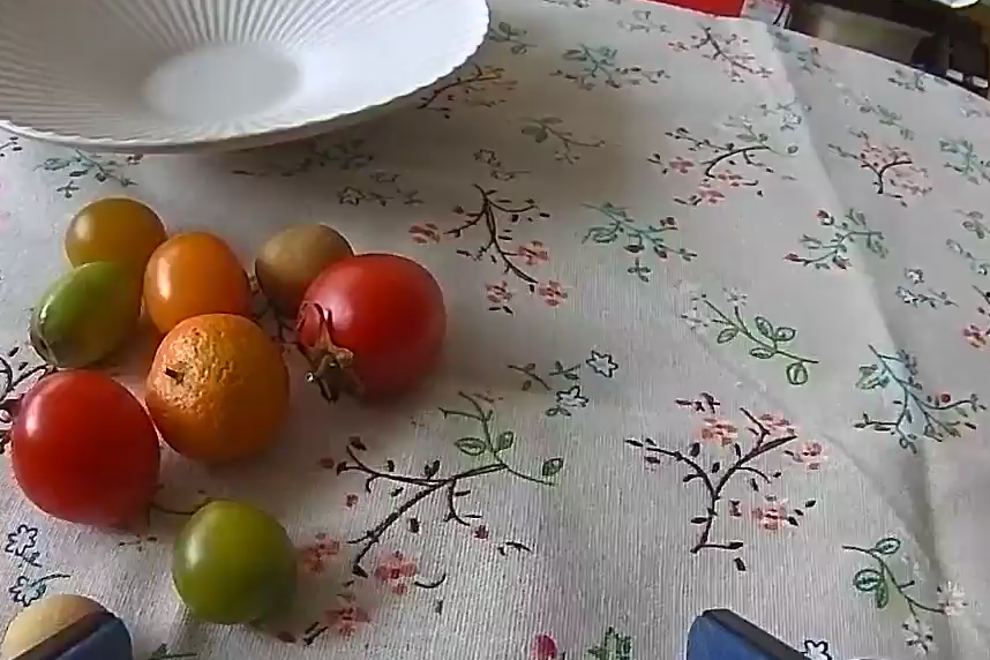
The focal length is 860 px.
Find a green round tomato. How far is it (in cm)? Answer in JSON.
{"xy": [232, 553], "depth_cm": 17.7}
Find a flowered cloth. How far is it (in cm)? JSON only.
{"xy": [796, 339], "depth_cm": 25.4}
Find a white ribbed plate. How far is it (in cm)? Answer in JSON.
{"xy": [245, 32], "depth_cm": 34.8}
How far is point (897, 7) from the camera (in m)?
1.004
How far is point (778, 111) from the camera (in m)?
0.351
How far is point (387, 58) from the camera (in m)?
0.315
